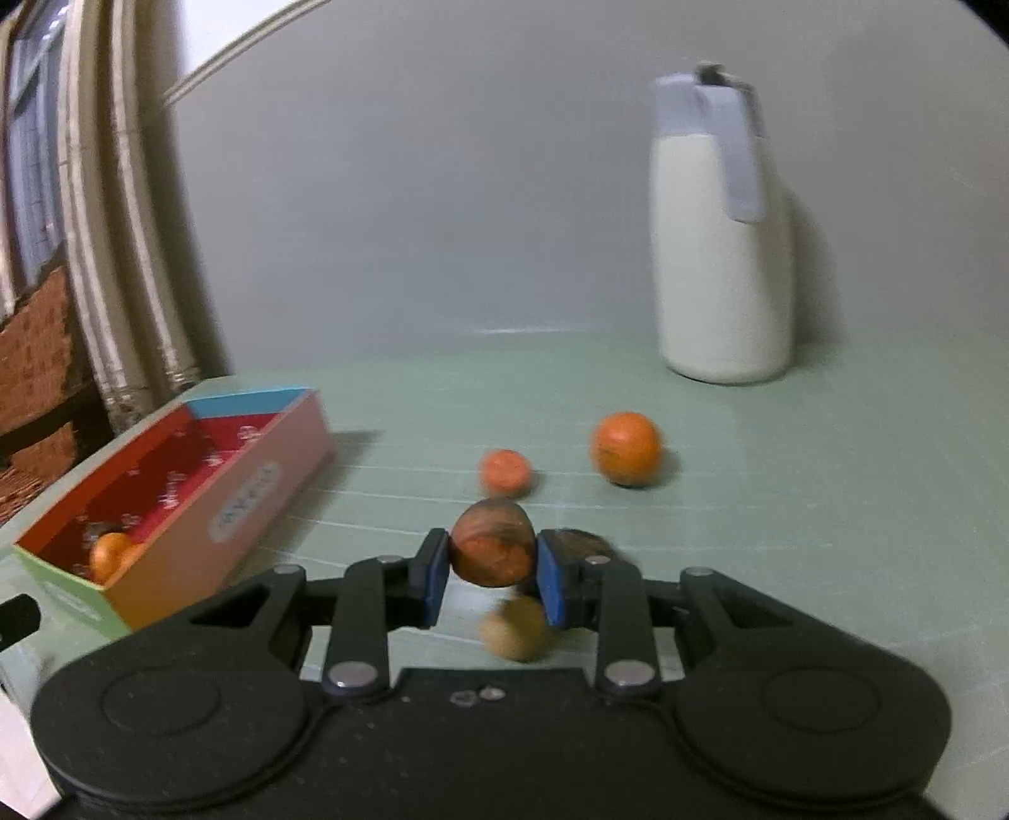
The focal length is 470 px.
1. I'm curious how wide the bruised orange-red fruit at (492, 550) is. Measure in centimetres. Tell me briefly.
About 2.3 cm across.
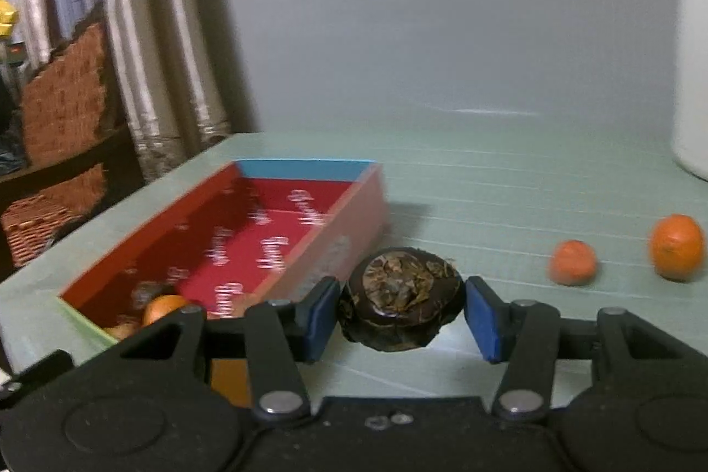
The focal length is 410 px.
2. I'm curious how wide the dark brown wrinkled fruit at (399, 297) is. Measure in centimetres. Tell me briefly.
About 3.6 cm across.
